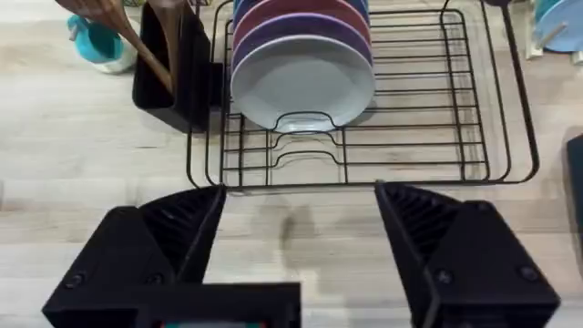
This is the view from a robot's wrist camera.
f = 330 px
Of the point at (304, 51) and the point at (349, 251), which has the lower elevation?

the point at (349, 251)

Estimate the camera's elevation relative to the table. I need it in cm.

roughly 46.3 cm

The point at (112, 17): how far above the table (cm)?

roughly 16.7 cm

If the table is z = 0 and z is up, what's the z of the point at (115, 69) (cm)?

roughly 1.5 cm

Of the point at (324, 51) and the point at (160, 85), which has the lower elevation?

the point at (160, 85)

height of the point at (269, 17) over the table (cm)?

roughly 16.5 cm

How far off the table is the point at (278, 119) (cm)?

roughly 3.8 cm

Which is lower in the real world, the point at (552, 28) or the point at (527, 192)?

the point at (527, 192)

